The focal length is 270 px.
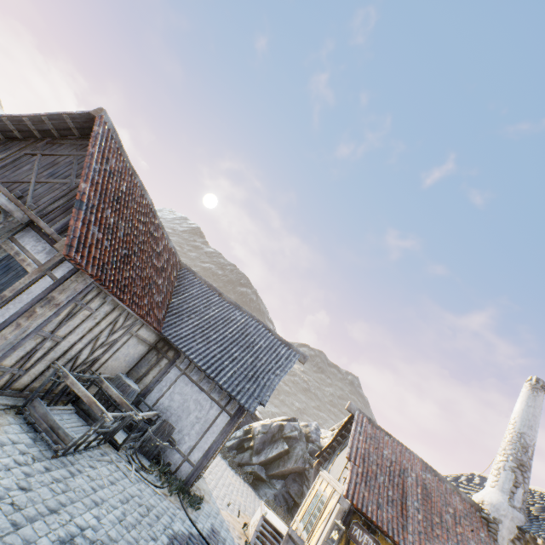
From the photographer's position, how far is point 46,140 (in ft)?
23.9

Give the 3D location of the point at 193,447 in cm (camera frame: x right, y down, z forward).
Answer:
(-258, 574, 894)

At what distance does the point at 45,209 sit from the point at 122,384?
5.44 meters

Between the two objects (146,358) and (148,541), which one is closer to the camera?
(148,541)

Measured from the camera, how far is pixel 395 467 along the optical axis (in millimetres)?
10297

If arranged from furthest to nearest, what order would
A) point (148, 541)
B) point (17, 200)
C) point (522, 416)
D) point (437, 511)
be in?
point (522, 416) → point (437, 511) → point (17, 200) → point (148, 541)

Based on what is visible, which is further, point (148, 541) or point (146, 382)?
point (146, 382)

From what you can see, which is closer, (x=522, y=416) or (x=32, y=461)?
(x=32, y=461)

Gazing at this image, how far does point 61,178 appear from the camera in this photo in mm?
6723

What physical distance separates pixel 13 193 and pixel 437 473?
16.6 metres

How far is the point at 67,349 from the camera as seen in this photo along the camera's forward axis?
664cm

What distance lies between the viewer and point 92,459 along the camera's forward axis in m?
6.30

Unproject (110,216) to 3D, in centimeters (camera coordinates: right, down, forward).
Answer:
(-406, -140, 682)

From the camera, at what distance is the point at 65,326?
6180 millimetres

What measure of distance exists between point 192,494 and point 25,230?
356 inches

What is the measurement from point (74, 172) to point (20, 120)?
75.4 inches

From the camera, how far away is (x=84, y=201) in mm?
5660

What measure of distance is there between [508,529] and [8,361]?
1615 centimetres

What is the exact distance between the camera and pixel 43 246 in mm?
6121

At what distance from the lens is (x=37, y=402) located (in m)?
5.84

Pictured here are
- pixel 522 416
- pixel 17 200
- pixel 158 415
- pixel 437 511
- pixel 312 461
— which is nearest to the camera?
pixel 17 200

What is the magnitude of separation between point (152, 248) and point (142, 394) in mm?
5175

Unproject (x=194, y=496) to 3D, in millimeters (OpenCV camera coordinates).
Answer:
(-2317, 6646, 8102)
